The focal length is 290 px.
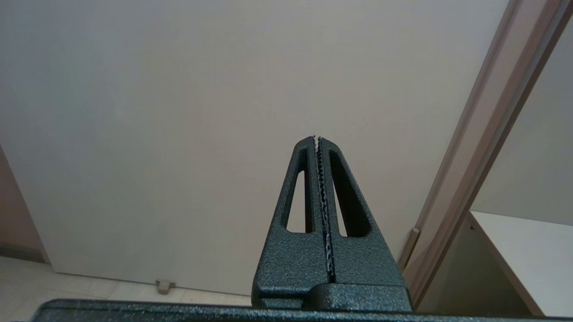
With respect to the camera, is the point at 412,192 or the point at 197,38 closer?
the point at 197,38

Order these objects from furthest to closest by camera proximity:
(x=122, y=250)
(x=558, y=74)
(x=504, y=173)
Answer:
(x=122, y=250)
(x=504, y=173)
(x=558, y=74)

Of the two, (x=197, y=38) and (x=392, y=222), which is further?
(x=392, y=222)

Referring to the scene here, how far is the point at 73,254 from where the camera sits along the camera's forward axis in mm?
772

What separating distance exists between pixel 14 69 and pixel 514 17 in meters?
0.844

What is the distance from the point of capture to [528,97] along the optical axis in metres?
0.440

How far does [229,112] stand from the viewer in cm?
53.3

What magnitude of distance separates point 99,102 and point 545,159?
80.6cm

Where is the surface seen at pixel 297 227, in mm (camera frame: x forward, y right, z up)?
(668, 23, -151)

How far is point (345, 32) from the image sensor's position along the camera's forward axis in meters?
0.450

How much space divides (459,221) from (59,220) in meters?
0.918

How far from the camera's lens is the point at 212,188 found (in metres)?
0.617

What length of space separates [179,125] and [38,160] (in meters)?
0.355

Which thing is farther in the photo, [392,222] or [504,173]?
[392,222]

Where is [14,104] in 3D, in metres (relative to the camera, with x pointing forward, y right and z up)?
(0.572, -0.540, 0.115)

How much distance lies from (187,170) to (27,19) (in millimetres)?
366

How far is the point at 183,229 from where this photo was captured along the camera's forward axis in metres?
0.683

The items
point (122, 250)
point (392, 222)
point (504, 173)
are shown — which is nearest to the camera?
point (504, 173)

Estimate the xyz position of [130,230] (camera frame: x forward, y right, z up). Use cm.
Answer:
(70.3, -38.2, -16.6)

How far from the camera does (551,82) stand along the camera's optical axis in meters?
0.423

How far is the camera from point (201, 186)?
61.9 centimetres

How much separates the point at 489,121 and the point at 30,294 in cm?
114.1

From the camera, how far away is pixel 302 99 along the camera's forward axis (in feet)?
1.662
